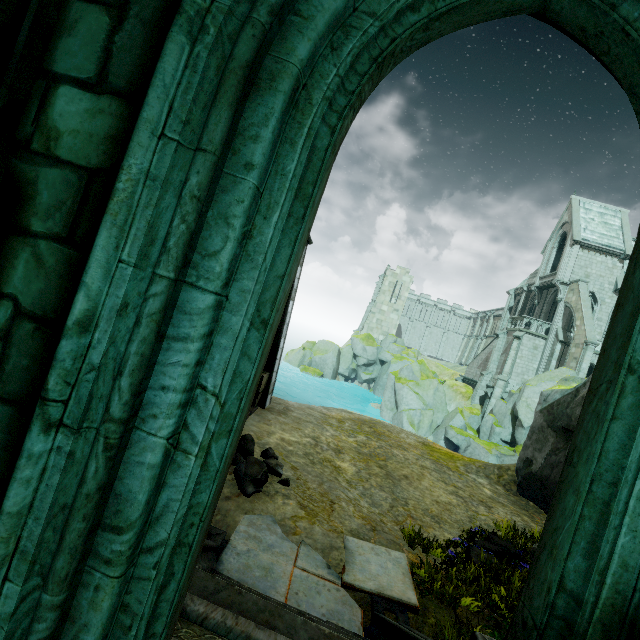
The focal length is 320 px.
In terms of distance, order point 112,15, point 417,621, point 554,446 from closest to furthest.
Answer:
1. point 112,15
2. point 417,621
3. point 554,446

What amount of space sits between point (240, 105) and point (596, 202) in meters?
44.2

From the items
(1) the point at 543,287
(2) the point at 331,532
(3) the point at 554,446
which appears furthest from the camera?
(1) the point at 543,287

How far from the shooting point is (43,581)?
3.43ft

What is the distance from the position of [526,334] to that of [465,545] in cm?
3103

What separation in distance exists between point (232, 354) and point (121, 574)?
2.86 feet

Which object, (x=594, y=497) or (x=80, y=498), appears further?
(x=594, y=497)

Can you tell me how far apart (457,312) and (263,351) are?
2823 inches

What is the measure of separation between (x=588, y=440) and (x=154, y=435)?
160cm

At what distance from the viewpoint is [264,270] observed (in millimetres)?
1252

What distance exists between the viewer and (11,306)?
1054 millimetres

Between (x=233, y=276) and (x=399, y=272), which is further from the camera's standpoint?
(x=399, y=272)

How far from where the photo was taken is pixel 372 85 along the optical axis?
1384mm

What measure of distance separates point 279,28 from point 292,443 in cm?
844

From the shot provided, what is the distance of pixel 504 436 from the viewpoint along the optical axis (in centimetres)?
2694

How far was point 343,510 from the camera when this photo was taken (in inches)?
242

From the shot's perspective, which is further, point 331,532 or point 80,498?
point 331,532

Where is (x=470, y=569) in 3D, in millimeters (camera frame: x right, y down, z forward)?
(2559, 4243, 5441)

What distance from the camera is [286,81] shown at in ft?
3.82

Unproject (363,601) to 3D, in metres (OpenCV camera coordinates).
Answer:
(0.56, 3.63, 4.12)

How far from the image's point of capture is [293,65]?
117cm

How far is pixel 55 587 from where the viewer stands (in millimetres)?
1014

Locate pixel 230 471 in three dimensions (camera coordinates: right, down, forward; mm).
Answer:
(-1668, 2824, 5965)
